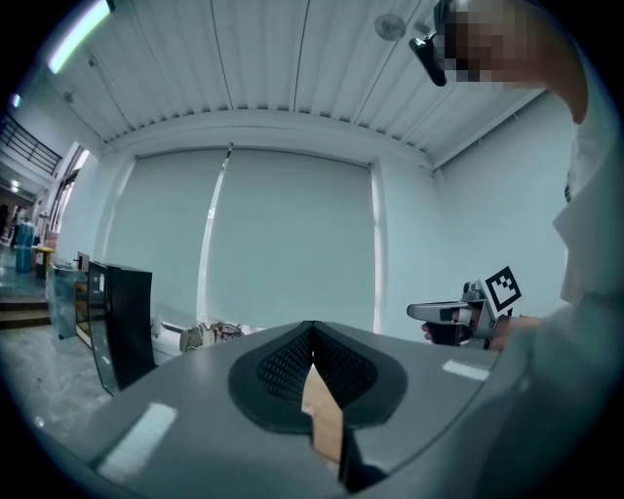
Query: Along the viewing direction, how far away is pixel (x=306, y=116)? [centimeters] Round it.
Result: About 132 cm from the camera.
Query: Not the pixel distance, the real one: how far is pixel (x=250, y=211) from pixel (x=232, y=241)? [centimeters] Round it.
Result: Looks like 34 cm.
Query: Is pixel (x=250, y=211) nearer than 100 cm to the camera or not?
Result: no
